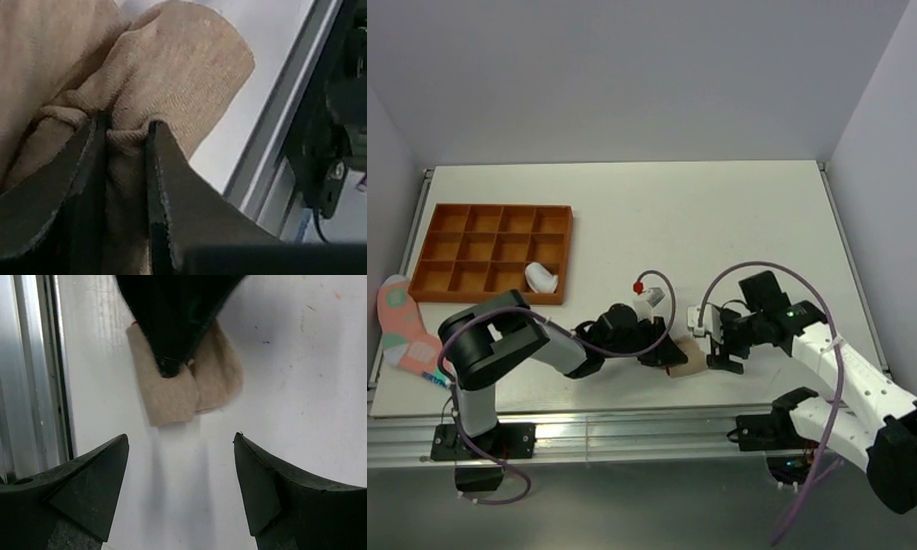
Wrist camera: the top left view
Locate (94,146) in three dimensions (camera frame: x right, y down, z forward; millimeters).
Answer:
(-19, 2, 121)

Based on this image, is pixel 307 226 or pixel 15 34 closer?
pixel 15 34

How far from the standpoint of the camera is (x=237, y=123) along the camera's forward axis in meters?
0.25

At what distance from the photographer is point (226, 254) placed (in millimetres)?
34

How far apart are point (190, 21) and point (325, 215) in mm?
215

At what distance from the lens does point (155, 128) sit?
135mm

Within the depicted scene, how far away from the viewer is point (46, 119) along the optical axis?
0.14 m

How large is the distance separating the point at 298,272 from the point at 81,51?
12.2 cm

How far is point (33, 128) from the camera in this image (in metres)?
0.14

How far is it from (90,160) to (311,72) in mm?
222

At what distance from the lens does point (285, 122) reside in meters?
0.29

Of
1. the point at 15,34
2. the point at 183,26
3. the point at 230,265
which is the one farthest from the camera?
the point at 183,26

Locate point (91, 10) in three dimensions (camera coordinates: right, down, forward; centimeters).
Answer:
(-2.5, -3.4, 14.6)

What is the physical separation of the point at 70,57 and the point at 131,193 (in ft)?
0.13

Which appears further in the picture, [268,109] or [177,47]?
[268,109]

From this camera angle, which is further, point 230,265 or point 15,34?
point 15,34

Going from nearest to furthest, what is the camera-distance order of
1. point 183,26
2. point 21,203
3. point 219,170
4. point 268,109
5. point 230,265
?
1. point 230,265
2. point 21,203
3. point 183,26
4. point 219,170
5. point 268,109

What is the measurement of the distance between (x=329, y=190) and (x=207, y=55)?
203mm

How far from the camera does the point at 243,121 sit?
0.25m

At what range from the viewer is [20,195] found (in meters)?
0.09

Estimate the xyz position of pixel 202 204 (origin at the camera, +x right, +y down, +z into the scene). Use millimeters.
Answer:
(3, 10, 91)

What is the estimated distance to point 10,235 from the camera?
0.07m

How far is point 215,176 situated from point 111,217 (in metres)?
0.10
